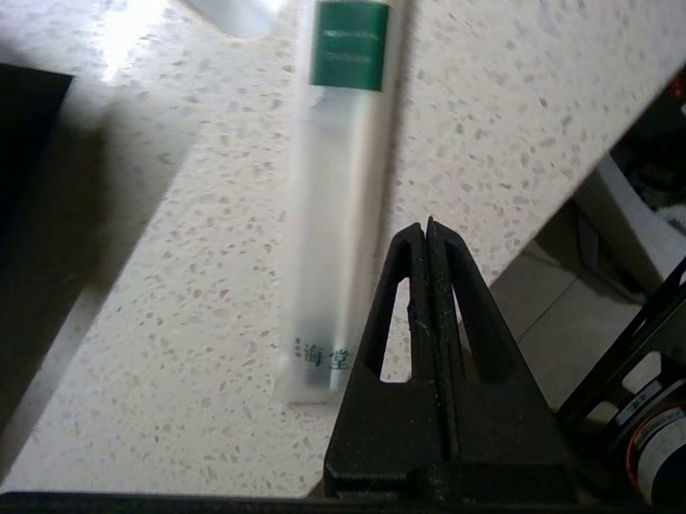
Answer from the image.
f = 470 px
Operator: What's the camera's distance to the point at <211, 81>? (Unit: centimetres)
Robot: 18.6
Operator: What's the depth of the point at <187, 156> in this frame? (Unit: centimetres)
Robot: 19.5
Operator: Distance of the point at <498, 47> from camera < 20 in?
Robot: yes
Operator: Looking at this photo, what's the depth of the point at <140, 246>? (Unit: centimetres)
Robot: 20.9
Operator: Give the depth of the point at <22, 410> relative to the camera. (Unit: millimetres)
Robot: 244
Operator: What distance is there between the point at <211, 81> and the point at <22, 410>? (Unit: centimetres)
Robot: 18.9
